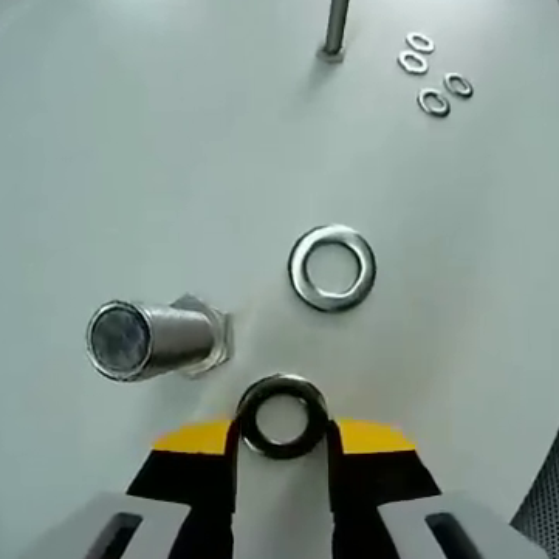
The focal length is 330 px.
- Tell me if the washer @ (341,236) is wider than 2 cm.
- Yes
